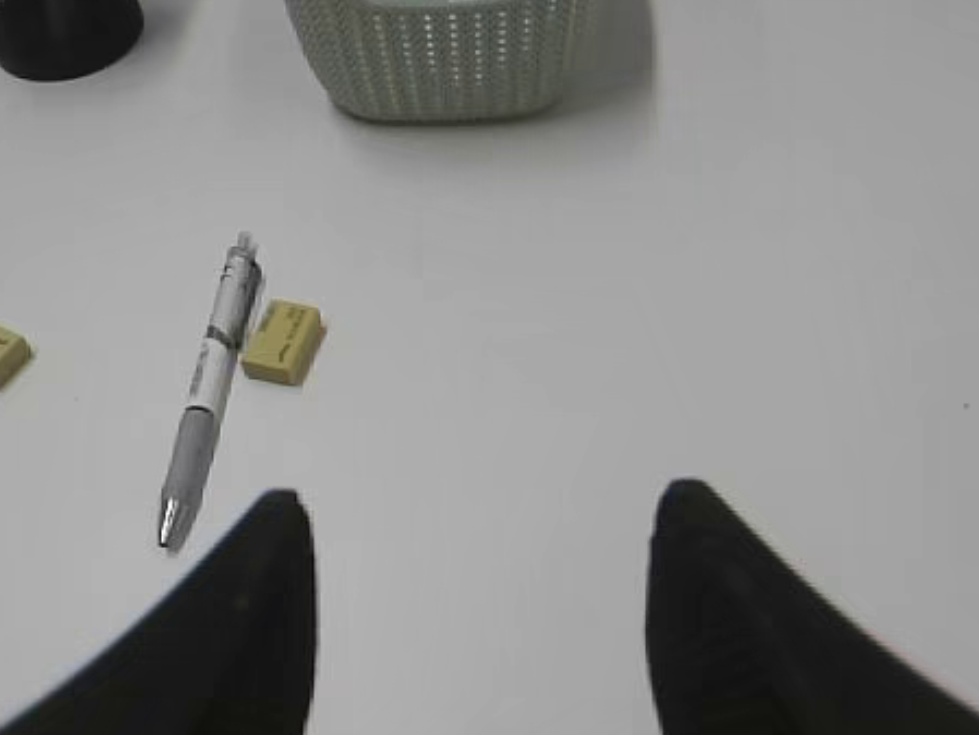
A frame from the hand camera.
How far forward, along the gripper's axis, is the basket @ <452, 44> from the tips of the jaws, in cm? 36.3 cm
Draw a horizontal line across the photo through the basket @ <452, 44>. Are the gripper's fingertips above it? no
